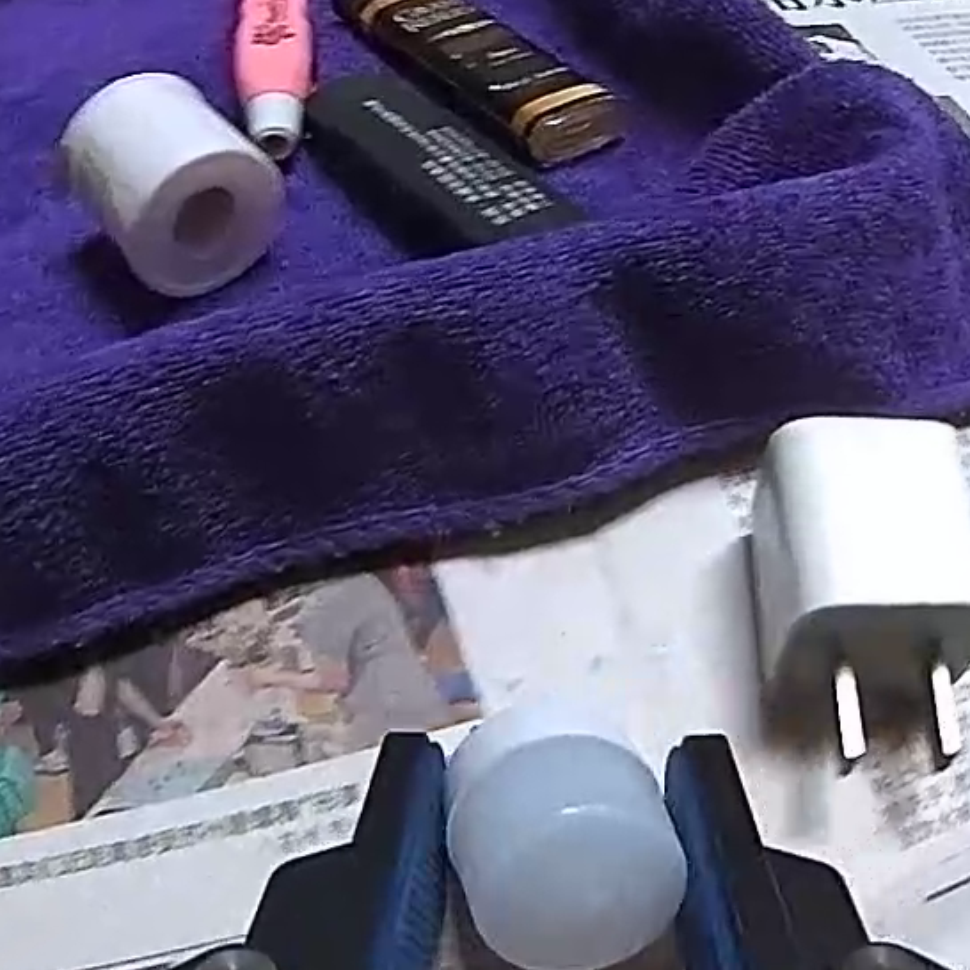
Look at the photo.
**which direction does the white tape roll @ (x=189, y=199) need to be dragged to reach the white round cap @ (x=564, y=850), right or left?
A: left B: right**
B

**Relative to where the white round cap @ (x=564, y=850) is in the frame, is the white tape roll up or down?
A: up B: down**
A

**With the gripper camera view in mind, would the white round cap @ (x=564, y=850) be wider than 1 cm?
A: No B: Yes**
B

**to bring the white round cap @ (x=564, y=850) to the white tape roll, closer to camera or farther from camera?
A: farther B: closer**
A

